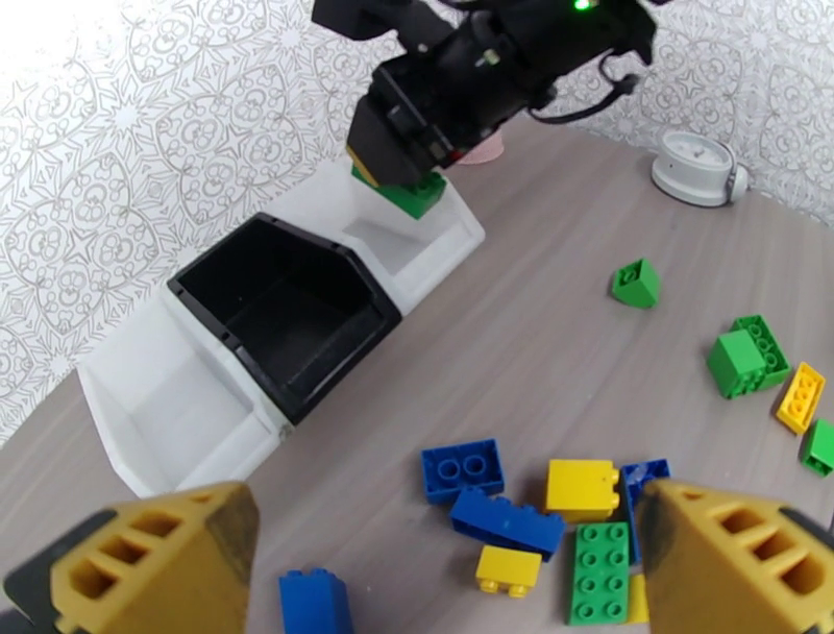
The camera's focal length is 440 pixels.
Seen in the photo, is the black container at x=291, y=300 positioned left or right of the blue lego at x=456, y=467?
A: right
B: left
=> B
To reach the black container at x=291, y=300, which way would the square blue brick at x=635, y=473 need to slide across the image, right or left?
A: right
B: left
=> B
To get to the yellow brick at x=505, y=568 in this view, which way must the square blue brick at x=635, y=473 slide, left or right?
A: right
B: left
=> B
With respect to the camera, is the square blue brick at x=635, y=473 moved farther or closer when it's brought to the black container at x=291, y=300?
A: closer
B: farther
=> B
